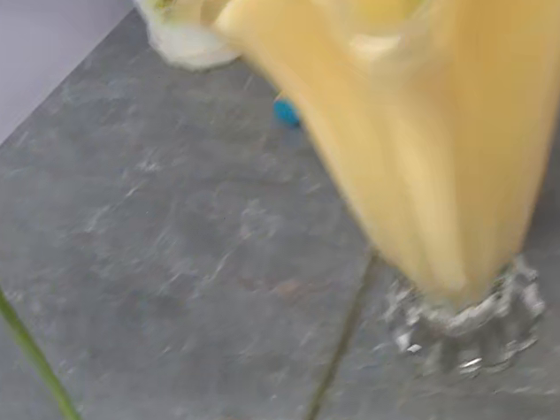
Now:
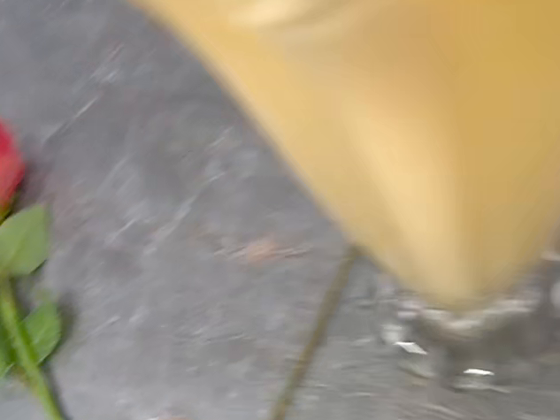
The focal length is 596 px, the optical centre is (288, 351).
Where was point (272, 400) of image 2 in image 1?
[308, 398]
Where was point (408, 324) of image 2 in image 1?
[414, 329]
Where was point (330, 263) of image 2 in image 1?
[347, 293]
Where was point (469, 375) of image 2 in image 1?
[464, 363]
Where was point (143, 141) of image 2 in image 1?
[182, 215]
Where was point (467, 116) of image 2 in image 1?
[462, 129]
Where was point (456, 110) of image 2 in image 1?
[456, 124]
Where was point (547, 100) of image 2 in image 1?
[505, 122]
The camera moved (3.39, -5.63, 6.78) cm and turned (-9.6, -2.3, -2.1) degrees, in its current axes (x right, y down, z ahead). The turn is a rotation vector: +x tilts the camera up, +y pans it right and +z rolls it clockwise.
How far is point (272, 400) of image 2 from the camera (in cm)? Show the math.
Match in image 1: (308, 398)
Lens distortion: small
Corrected for the turn = (308, 398) rotated by (9.6, 2.3, 2.1) degrees = (332, 299)
Disparity in y = 299 - 400 = -101 px
Pixels from centre = 299 - 351 = -52 px
Depth = (focal length × move down - pixels from centre × move ahead) / disparity = (596 × (-5.63) - (-52) × 6.78) / (-101) = (-3355.48 - (-352.56)) / (-101) = -3002.92 / (-101) = 29.7 cm
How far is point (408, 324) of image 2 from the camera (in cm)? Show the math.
Match in image 1: (414, 329)
Lens distortion: small
Corrected for the turn = (414, 329) rotated by (9.6, 2.3, 2.1) degrees = (445, 232)
Disparity in y = 232 - 324 = -92 px
Pixels from centre = 232 - 351 = -119 px
Depth = (focal length × move down - pixels from centre × move ahead) / disparity = (596 × (-5.63) - (-119) × 6.78) / (-92) = (-3355.48 - (-806.82)) / (-92) = -2548.66 / (-92) = 27.7 cm
